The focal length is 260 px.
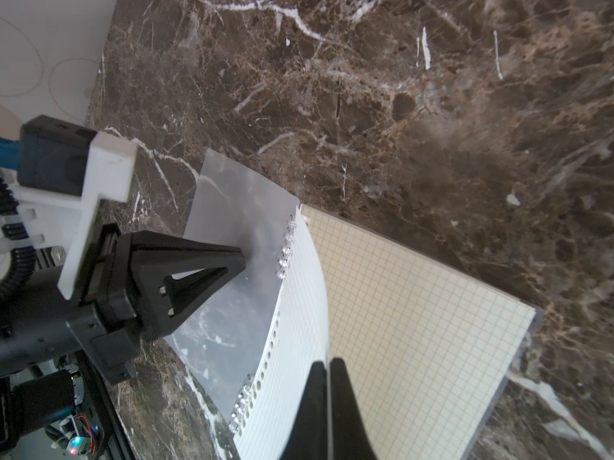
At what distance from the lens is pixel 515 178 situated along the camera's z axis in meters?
0.133

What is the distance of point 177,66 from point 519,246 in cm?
37.0

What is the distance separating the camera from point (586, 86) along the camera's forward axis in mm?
117

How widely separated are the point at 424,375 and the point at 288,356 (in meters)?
0.106

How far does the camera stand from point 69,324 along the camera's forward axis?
14.9 centimetres

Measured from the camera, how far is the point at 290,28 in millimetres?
221

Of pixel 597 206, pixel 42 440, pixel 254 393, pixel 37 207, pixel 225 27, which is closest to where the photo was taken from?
pixel 597 206

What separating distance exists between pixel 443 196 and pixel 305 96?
0.132 metres

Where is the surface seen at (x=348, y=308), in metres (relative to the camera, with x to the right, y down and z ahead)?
(0.030, 0.052, 0.184)

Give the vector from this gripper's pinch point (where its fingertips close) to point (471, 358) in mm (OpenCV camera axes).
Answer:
(86, 19, 46)

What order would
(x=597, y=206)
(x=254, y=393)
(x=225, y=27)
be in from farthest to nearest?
(x=225, y=27) → (x=254, y=393) → (x=597, y=206)

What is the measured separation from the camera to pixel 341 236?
0.190 metres

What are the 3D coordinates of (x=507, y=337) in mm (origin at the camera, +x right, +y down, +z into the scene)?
(110, 55, 133)

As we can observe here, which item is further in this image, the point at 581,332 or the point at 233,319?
the point at 233,319

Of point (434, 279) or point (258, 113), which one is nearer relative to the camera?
point (434, 279)

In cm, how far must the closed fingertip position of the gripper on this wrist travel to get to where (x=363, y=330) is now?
8.9

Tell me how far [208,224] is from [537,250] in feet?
0.878

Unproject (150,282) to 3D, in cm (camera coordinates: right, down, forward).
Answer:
(-10.7, 3.4, 18.7)

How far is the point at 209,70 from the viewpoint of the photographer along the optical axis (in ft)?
0.917

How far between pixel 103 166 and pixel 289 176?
119 mm

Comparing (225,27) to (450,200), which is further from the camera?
(225,27)

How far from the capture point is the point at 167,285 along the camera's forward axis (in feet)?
0.683

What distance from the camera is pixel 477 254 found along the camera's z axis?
0.142 meters

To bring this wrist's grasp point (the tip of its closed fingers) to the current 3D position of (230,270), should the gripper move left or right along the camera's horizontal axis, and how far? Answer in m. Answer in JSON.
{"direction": "left", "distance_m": 0.073}

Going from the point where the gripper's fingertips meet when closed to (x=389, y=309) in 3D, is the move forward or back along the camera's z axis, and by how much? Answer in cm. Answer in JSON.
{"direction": "forward", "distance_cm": 7.2}

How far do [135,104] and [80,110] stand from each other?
222 millimetres

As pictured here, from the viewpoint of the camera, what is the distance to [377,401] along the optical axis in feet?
0.558
